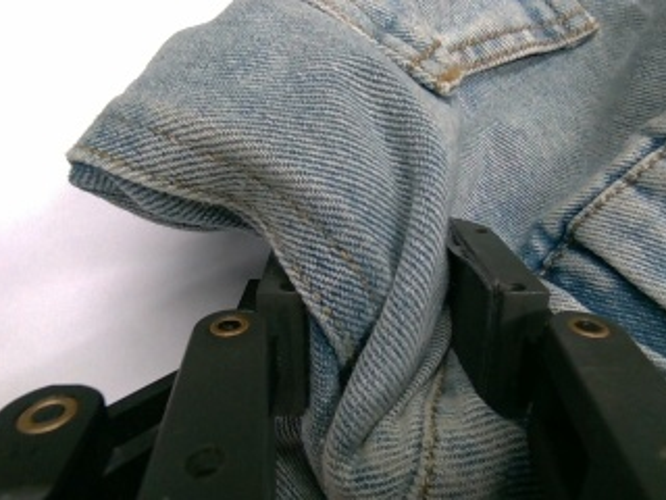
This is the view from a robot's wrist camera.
What's the range from the camera to the point at (175,146)? (Unit: inches) Digits only. -> 2.8
What's the range from the camera to the point at (248,178)? (Unit: inches) Digits only. -> 2.8
What's the range from the camera to the point at (86,238)? (Unit: inches) Digits only. -> 4.6
What's the range from the camera to the point at (94,376)? (Unit: inches) Digits only. -> 4.1
